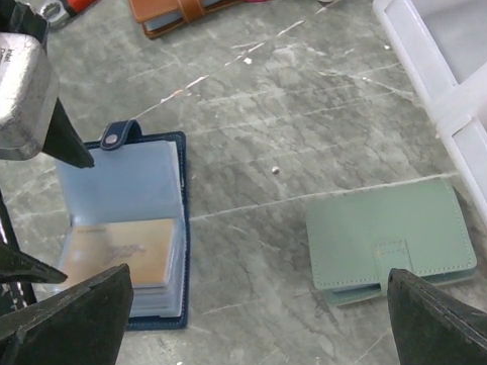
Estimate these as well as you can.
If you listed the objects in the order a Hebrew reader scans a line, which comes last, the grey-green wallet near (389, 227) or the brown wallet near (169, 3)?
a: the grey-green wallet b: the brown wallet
b
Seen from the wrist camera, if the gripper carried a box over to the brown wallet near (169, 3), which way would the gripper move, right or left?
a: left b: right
a
